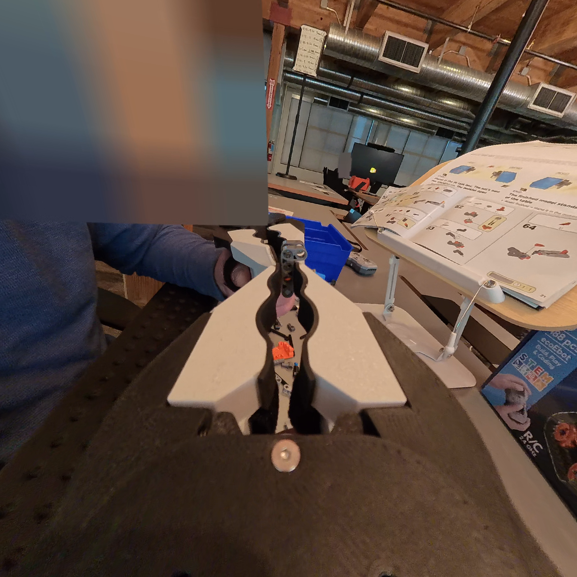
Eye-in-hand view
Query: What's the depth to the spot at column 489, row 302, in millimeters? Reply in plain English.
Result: The depth of the spot at column 489, row 302 is 290 millimeters.
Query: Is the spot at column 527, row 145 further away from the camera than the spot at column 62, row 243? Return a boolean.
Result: True
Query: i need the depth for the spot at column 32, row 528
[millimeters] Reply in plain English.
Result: The spot at column 32, row 528 is at a depth of 154 millimeters.
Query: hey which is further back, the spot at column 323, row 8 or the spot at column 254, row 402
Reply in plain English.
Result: Between the spot at column 323, row 8 and the spot at column 254, row 402, the object deeper in the scene is the spot at column 323, row 8.
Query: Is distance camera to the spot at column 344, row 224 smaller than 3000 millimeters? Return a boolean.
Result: True
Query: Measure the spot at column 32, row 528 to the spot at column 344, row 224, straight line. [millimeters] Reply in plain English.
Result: From the spot at column 32, row 528 to the spot at column 344, row 224 it is 1498 millimeters.
